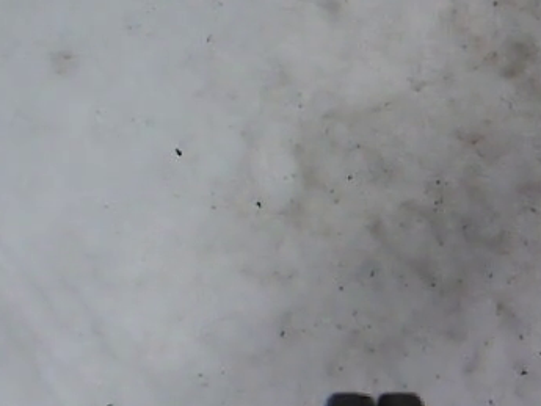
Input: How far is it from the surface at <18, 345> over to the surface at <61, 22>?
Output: about 11.4 cm
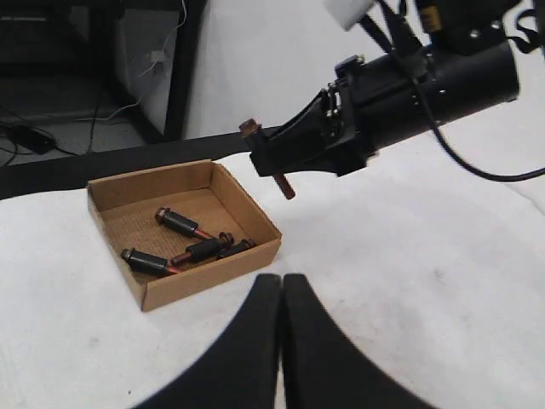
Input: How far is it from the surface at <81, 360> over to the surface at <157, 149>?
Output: about 31.6 cm
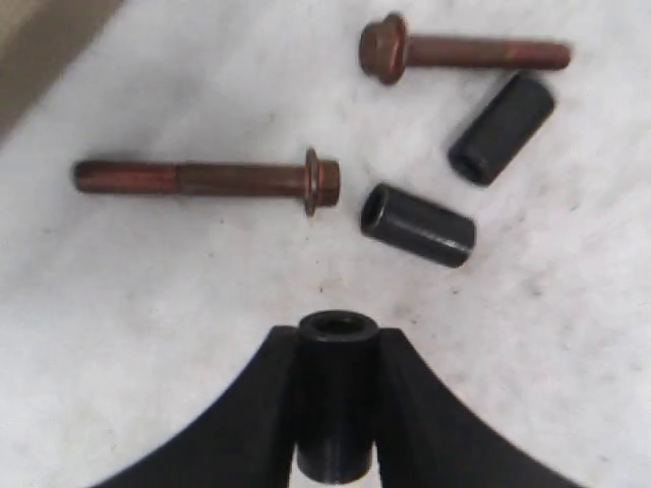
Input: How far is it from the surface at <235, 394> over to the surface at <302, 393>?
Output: about 2.2 cm
